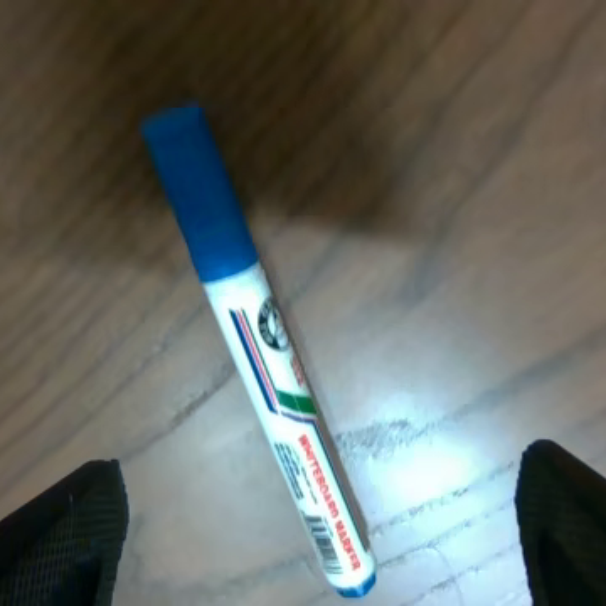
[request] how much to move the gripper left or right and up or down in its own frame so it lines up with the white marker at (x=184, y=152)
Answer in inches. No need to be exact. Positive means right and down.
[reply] [-1, -2]
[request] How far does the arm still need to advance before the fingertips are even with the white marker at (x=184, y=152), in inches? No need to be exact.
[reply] 2
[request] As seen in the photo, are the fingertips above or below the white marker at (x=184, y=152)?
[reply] below
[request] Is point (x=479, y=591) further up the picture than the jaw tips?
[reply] no
